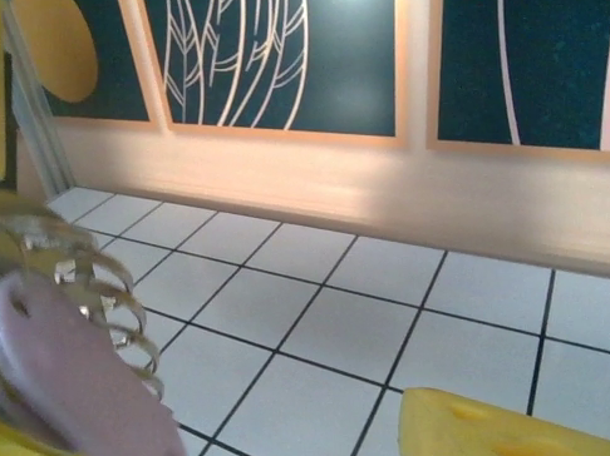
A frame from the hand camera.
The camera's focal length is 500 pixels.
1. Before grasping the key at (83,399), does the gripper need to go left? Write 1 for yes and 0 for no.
1
